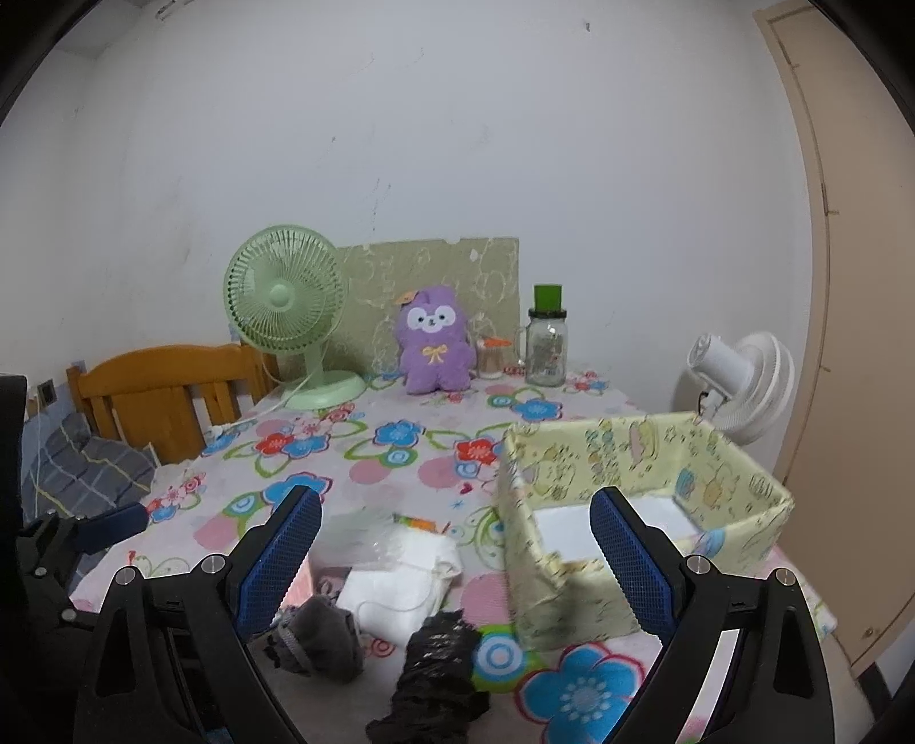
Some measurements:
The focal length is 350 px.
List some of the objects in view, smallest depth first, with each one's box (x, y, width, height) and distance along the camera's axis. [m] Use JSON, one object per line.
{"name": "gray cloth", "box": [264, 595, 100, 88], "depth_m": 0.165}
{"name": "yellow storage box", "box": [497, 413, 296, 238], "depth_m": 0.199}
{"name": "white cloth", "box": [337, 525, 126, 122], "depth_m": 0.203}
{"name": "clear plastic bag", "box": [309, 508, 94, 62], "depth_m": 0.233}
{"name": "green electric fan", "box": [224, 225, 141, 185], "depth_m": 0.478}
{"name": "glass jar", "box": [525, 308, 43, 79], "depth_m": 0.614}
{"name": "purple plush toy", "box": [395, 285, 80, 109], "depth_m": 0.634}
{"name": "small glass cup", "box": [476, 337, 38, 42], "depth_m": 0.675}

